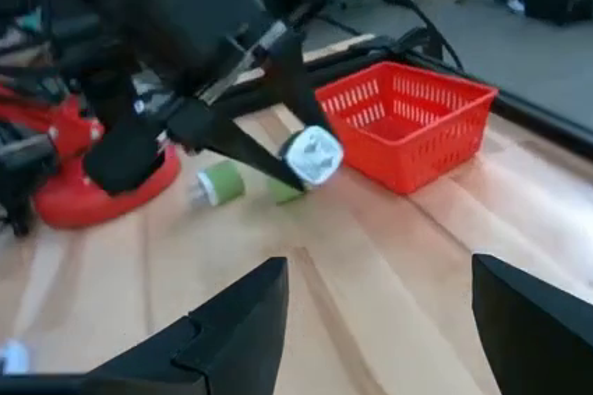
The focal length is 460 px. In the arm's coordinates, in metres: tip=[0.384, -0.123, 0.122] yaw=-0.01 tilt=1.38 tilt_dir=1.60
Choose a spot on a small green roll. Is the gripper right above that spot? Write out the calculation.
Small green roll: at (219, 183)
Spot straight below the gripper: below the image
Offset right in the image ~ -0.147 m
Offset up in the image ~ 0.268 m
Image right, in the arm's axes = (cos(yaw), sin(yaw)) = (cos(-0.01), sin(-0.01)) = (1.000, -0.010)
Image up, in the arm's axes = (-sin(yaw), cos(yaw)) = (0.010, 1.000)
Move = offset right * image right + offset up * image up = -0.147 * (1.000, -0.010) + 0.268 * (0.010, 1.000) = (-0.144, 0.269) m
Target = tip + move = (0.384, -0.123) + (-0.144, 0.269) = (0.240, 0.146) m
Distance to move = sqrt((-0.144)**2 + 0.269**2) = 0.305 m
Lined up (within 0.02 m)? 0.305 >= 0.02, so no
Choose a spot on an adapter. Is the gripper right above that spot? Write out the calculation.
Adapter: at (314, 155)
Spot straight below the gripper: below the image
Offset right in the image ~ -0.039 m
Offset up in the image ~ 0.160 m
Image right, in the arm's axes = (cos(yaw), sin(yaw)) = (cos(-0.01), sin(-0.01)) = (1.000, -0.010)
Image up, in the arm's axes = (-sin(yaw), cos(yaw)) = (0.010, 1.000)
Move = offset right * image right + offset up * image up = -0.039 * (1.000, -0.010) + 0.160 * (0.010, 1.000) = (-0.037, 0.160) m
Target = tip + move = (0.384, -0.123) + (-0.037, 0.160) = (0.347, 0.037) m
Distance to move = sqrt((-0.037)**2 + 0.160**2) = 0.164 m
Lined up (within 0.02 m)? 0.164 >= 0.02, so no
